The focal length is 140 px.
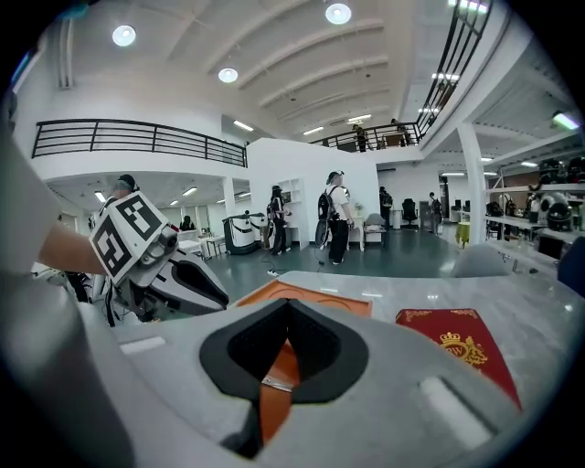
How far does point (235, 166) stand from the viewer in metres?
4.063

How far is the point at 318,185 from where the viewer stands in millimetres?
3335

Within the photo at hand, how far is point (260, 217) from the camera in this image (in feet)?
13.386

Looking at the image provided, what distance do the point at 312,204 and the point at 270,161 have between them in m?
1.853

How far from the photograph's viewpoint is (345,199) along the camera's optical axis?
2283 millimetres

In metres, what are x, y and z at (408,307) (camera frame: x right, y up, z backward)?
(0.293, -0.190, -0.256)

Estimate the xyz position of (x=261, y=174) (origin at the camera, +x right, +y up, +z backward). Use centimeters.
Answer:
(-89.3, 177.4, -405.9)

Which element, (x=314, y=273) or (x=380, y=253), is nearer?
(x=314, y=273)

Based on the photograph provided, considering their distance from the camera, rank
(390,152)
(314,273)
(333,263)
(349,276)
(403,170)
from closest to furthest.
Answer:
(349,276) < (314,273) < (333,263) < (390,152) < (403,170)

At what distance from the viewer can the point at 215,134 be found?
3565mm

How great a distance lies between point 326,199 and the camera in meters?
2.282

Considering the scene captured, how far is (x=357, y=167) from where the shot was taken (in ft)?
9.423

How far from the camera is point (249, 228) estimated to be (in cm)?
371.4

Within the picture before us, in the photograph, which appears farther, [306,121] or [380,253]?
[306,121]

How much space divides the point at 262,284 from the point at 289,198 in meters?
2.454

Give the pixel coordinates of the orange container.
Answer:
(274,402)

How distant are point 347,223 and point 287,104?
5612 mm

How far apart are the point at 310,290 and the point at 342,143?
536.7 centimetres
